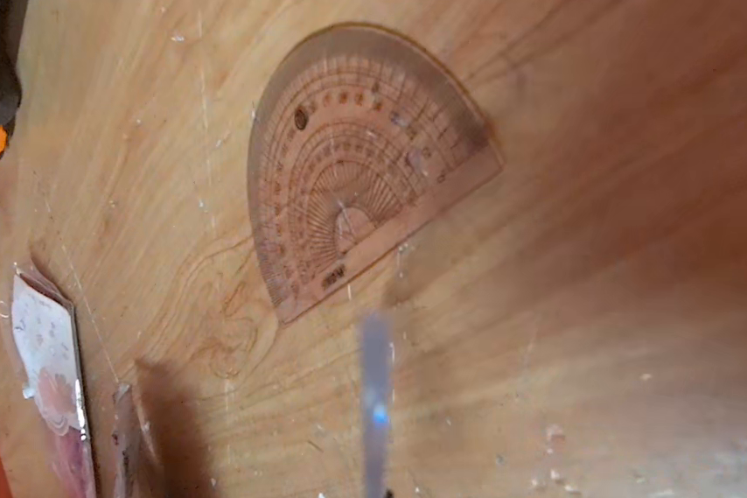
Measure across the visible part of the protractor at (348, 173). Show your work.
Real span ≈ 5.8 cm
Endpoints: (274, 73), (401, 243)
Span in pixels = sqrt((401 - 274)^2 + (243 - 73)^2) = 212 px
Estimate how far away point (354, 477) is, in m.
0.17
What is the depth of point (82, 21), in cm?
25.9
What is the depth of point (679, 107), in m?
0.09
